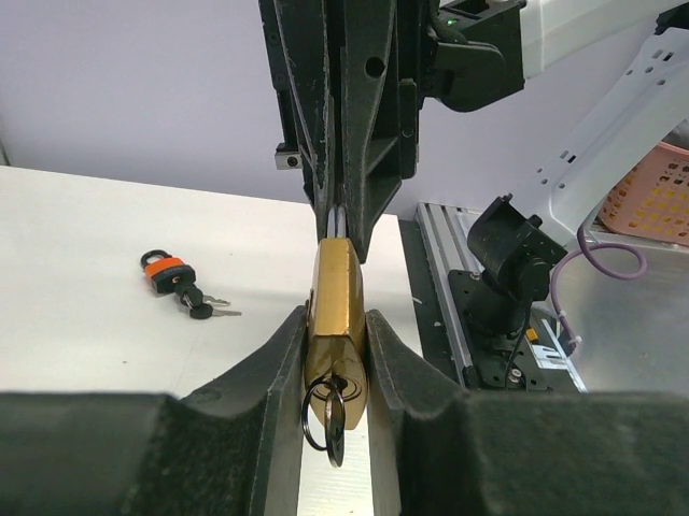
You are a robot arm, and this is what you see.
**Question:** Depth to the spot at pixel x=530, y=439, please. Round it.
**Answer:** 0.03m

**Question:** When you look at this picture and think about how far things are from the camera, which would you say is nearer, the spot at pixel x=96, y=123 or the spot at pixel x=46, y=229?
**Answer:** The spot at pixel x=46, y=229

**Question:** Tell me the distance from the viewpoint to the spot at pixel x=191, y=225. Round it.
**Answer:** 0.60m

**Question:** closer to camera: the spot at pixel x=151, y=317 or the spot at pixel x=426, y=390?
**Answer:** The spot at pixel x=426, y=390

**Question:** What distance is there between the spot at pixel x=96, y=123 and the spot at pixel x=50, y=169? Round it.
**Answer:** 0.14m

